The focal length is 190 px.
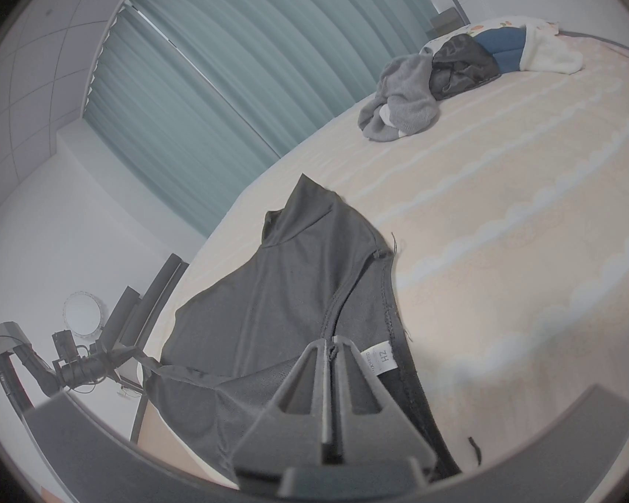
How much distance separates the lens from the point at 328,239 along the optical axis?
0.220 metres

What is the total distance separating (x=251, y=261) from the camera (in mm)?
348

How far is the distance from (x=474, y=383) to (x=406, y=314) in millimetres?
62

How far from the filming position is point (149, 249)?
6.097ft

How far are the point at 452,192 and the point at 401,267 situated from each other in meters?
0.090

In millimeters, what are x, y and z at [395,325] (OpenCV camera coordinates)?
(54, 51, 119)

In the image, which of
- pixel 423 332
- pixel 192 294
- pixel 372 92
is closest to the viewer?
pixel 423 332

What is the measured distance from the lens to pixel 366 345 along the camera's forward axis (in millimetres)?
124

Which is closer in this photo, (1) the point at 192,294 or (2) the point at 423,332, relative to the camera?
(2) the point at 423,332

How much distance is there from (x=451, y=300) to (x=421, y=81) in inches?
14.80

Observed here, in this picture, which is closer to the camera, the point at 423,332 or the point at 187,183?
the point at 423,332

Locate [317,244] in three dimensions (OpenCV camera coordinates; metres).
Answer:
(0.004, -0.009, 0.235)

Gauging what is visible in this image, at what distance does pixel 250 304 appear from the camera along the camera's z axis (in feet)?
0.846

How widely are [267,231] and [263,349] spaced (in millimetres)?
233

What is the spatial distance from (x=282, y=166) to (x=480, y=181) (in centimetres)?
94.8

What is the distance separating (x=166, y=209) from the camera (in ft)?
6.786

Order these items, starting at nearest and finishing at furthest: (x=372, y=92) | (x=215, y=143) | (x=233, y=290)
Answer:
(x=233, y=290)
(x=372, y=92)
(x=215, y=143)

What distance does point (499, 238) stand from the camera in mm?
99

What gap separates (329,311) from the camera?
162mm

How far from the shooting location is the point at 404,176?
0.693 ft

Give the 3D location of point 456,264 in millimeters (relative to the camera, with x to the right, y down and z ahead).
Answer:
(100, 10, 115)

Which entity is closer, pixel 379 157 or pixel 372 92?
pixel 379 157

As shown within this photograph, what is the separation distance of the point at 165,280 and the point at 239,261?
2.161 m
